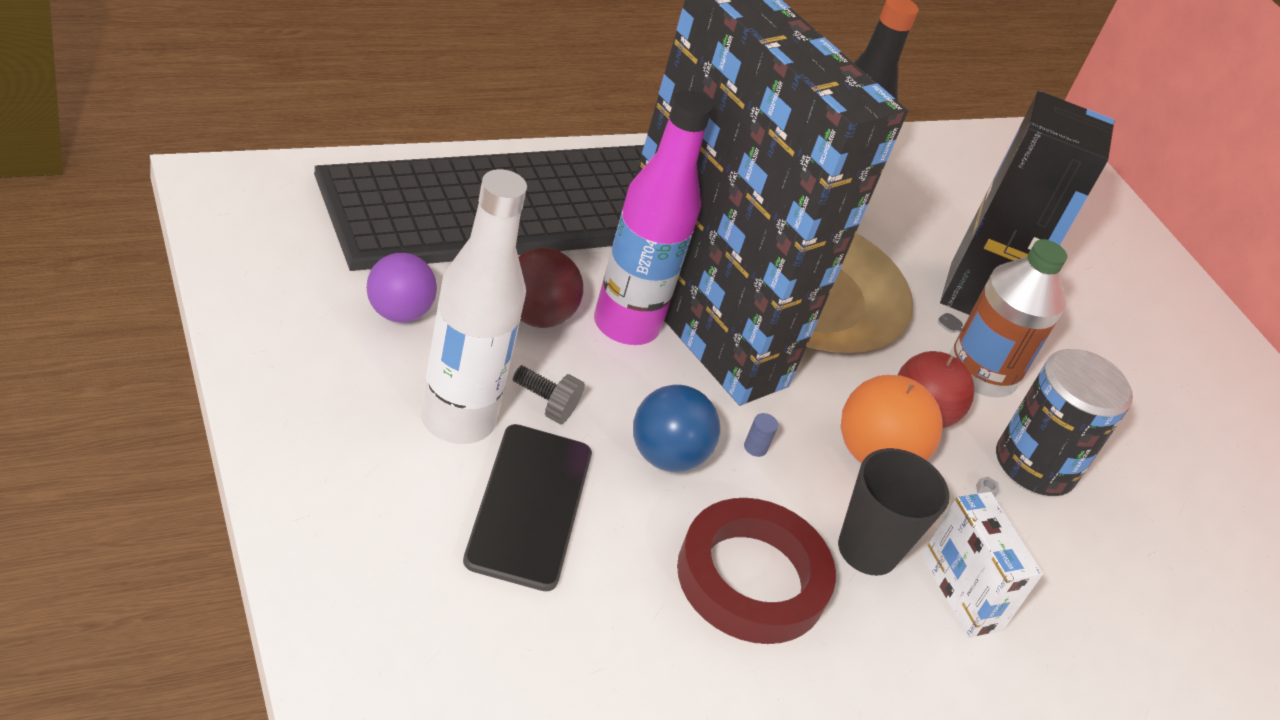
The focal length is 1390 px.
what depth is the key at (950, 323) at 130.0cm
Judging from the image, how far is the can at (1063, 422) from the spot at pixel (364, 385)? 55.5cm
Relative to the camera, is the nut at (988, 484) nearer than the bottle at (477, 319)? No
How much distance separates the camera from the can at (1063, 422)? 110.8cm
how far apart the bottle at (477, 319) and the key at (950, 323) 52.1cm
How far does the spot at pixel (879, 476) lie from the point of view of this shot? 106.2cm
